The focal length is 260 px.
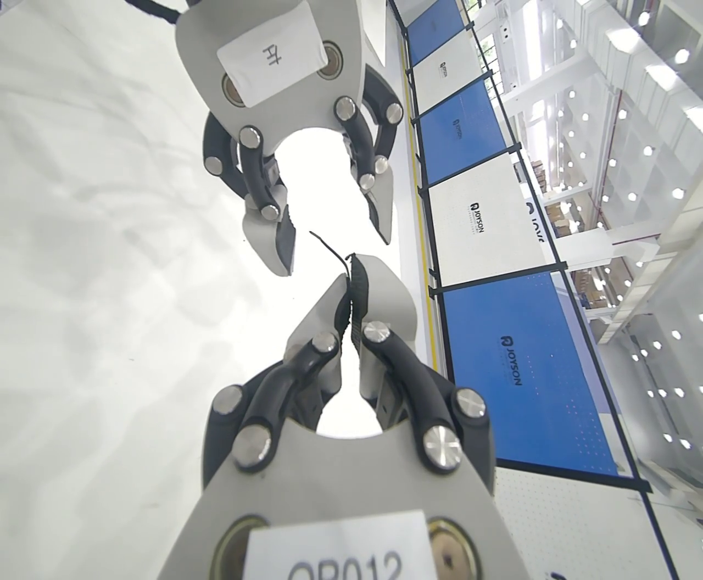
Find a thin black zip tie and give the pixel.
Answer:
(333, 251)

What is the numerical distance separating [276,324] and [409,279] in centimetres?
199.1

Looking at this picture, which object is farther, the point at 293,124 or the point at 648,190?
the point at 648,190

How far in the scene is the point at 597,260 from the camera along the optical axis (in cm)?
425.1

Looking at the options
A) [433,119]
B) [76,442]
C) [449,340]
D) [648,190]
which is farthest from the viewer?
[648,190]

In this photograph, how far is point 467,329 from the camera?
7.416ft

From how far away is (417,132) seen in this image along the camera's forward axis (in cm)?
333.8

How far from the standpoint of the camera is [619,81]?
3530 millimetres

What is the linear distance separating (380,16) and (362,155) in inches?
68.10

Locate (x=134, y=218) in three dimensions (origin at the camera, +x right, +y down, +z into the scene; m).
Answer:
(-0.177, -0.048, 0.194)

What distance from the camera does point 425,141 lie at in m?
3.211

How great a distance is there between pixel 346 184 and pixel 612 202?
6391mm

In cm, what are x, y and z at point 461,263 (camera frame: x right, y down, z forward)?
(106.3, -15.1, 247.8)

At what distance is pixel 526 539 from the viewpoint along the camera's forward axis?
1428mm

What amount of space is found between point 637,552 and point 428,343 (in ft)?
4.866

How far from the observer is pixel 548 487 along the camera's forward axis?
147.7 centimetres

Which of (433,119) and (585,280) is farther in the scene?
(585,280)

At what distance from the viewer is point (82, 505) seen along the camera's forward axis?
0.461 ft
